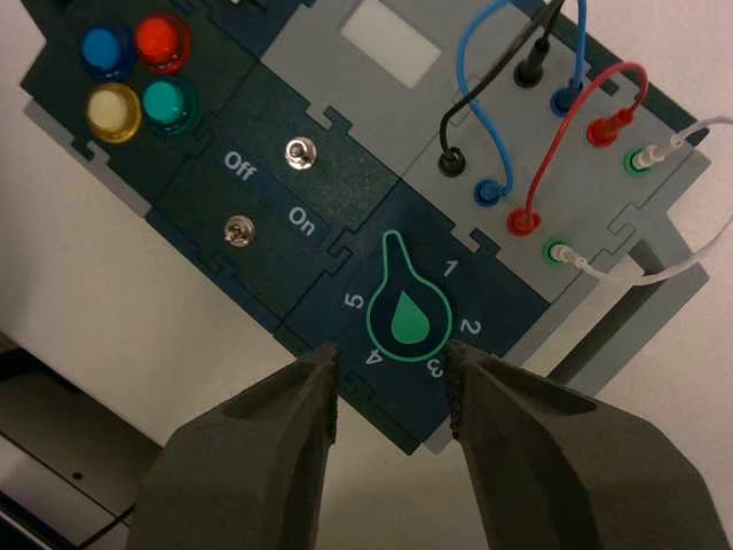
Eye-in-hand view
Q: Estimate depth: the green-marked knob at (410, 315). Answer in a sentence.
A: It's about 0.235 m away.
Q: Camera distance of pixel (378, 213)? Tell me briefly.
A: Roughly 0.254 m.
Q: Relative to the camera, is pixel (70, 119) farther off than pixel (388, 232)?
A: Yes
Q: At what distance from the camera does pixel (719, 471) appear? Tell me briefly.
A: Somewhere near 0.317 m.
